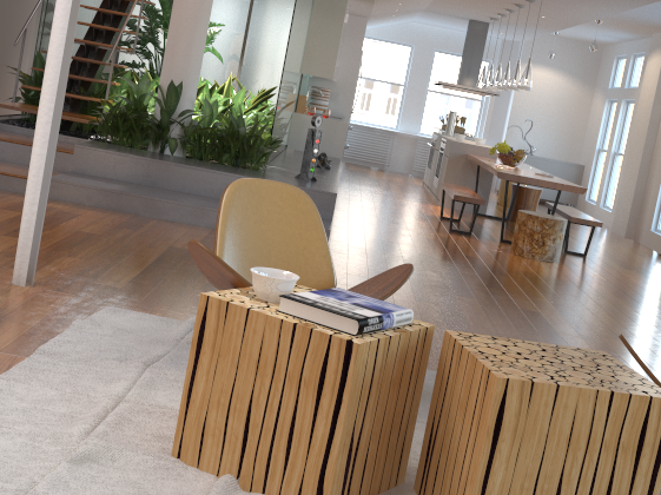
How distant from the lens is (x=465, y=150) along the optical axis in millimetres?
12773

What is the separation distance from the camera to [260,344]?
3.01 m

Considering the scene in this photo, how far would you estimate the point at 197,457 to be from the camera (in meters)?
3.14

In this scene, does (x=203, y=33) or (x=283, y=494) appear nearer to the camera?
(x=283, y=494)

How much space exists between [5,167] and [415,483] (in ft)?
18.3

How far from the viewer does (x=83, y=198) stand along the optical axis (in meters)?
7.76

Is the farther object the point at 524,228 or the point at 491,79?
the point at 491,79

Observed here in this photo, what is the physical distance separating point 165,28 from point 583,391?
941 centimetres

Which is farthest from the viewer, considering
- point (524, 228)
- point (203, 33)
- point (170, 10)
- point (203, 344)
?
point (170, 10)

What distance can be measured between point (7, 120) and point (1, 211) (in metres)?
2.75

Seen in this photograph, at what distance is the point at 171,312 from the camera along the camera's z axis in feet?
16.4

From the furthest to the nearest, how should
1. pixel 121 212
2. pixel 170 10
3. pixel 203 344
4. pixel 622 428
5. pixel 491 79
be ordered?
pixel 491 79 > pixel 170 10 > pixel 121 212 > pixel 203 344 > pixel 622 428

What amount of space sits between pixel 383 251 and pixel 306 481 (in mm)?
5337

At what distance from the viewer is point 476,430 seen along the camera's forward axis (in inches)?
112

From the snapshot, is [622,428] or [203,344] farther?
[203,344]

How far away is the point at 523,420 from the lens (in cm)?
280

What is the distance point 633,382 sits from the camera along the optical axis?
9.80 feet

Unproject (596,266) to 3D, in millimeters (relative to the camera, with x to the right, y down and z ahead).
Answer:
(2522, 186, 9796)

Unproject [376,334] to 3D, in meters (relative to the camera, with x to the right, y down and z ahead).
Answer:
(0.13, 0.25, 3.00)

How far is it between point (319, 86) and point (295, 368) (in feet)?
40.3

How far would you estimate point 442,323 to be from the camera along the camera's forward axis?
233 inches

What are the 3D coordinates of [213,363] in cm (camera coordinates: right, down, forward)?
(-34, 34, 310)

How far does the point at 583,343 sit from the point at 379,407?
330 centimetres
